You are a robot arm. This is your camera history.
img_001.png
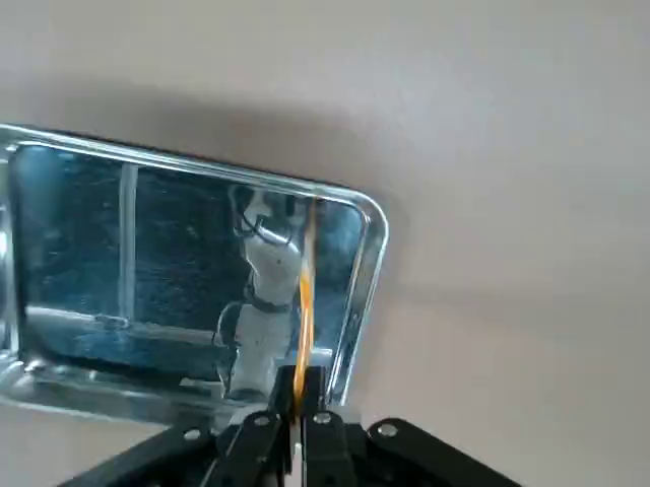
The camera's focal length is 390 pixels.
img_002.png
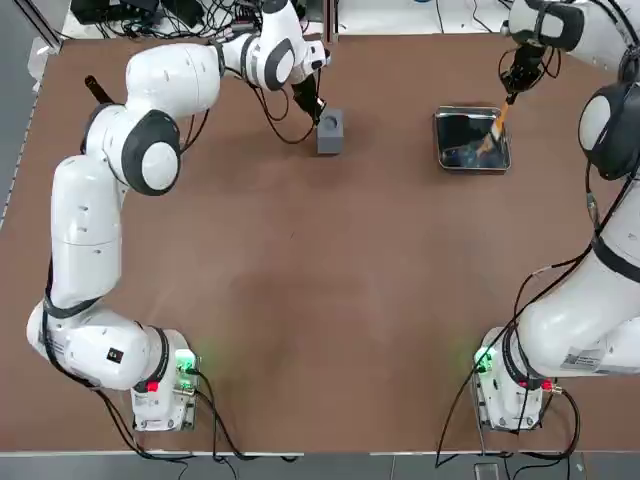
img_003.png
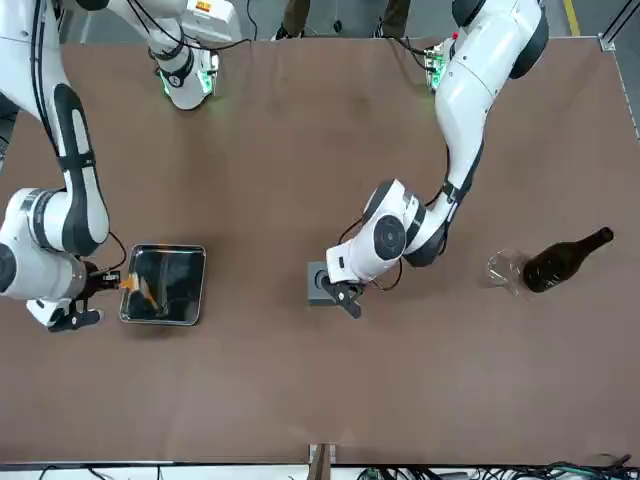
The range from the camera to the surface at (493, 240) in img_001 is 11 in.
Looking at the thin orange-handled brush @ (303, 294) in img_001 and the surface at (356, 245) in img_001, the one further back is the surface at (356, 245) in img_001.
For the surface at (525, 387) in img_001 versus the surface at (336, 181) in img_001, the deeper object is the surface at (525, 387) in img_001.
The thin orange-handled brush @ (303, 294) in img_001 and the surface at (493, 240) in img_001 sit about 6 in from each other.
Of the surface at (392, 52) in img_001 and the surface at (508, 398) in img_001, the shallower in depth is the surface at (392, 52) in img_001.
